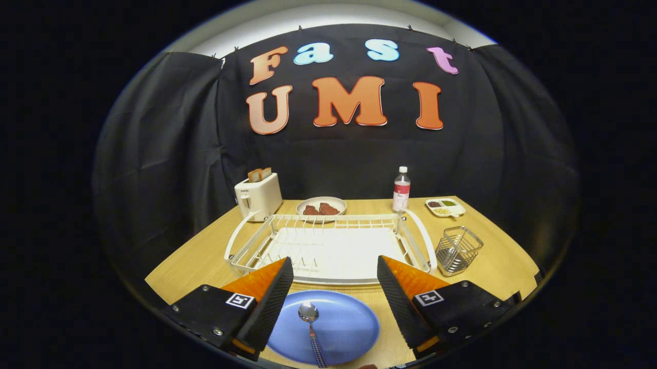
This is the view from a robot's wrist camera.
Input: How far is the pale dish located at (321,206) from me, looking through this camera? In centimetres, please. Format: JSON
Output: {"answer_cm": 67.2}
Input: Locate a white toaster and estimate the distance from the camera (centimetres). Format: JSON
Output: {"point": [257, 196], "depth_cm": 53.6}
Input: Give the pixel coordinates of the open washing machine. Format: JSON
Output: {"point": null}
Input: Point to the small white divided tray. Format: JSON
Output: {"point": [445, 207]}
Input: The wooden tabletop located at (205,261) closer than 55 centimeters to the lens? Format: JSON
Output: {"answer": true}
